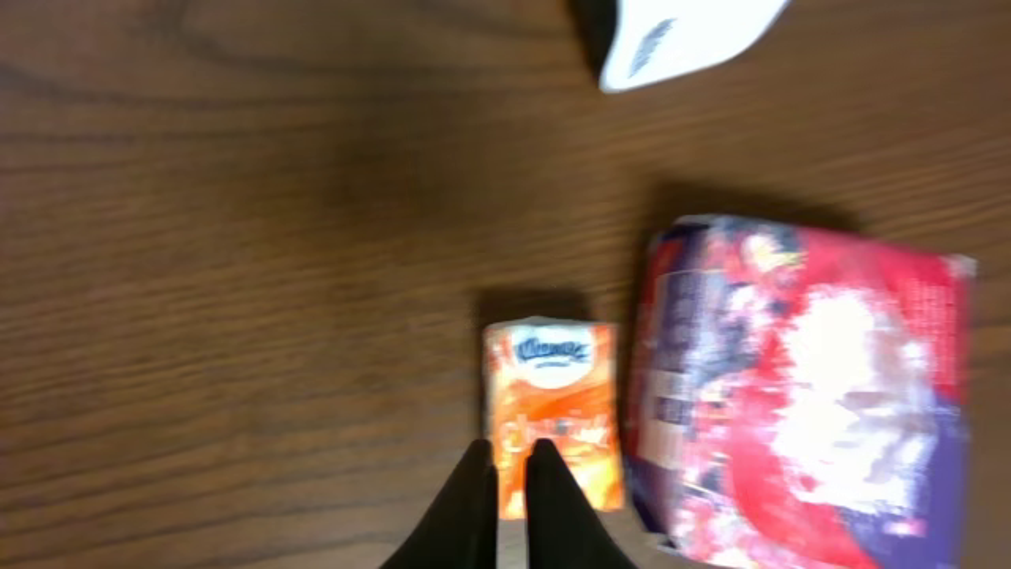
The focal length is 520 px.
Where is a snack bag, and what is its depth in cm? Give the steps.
Pixel: (548, 356)
Edge pixels: (490, 419), (613, 413)
Size in the image = √((613 − 490)² + (419 − 413)²) = 123 px
True size ≈ 4.9 cm
Depth = focal length × true size ÷ size in the image = 520 × 4.9 ÷ 123 = 20.7 cm
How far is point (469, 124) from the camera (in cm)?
23.5
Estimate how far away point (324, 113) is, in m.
0.225
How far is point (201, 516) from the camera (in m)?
0.200
